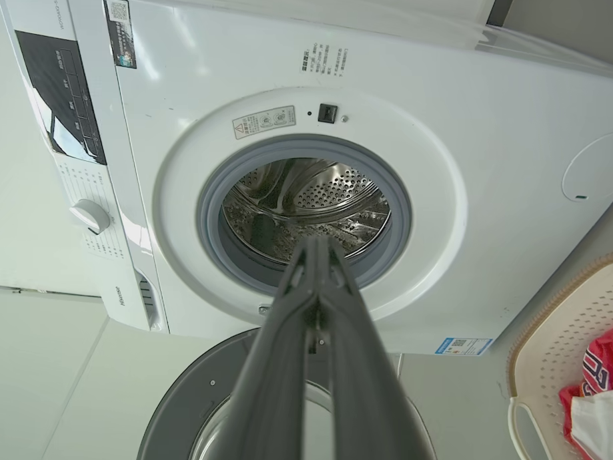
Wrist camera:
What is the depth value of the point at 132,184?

~45.6 cm

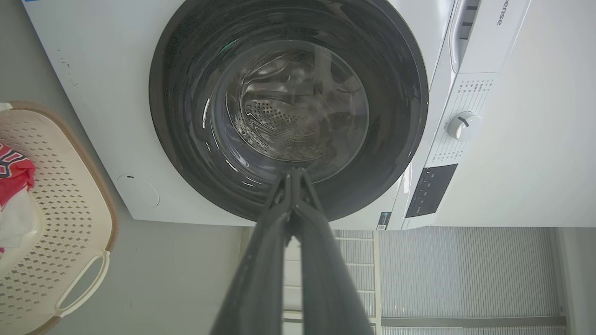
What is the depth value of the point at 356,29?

~33.9 cm

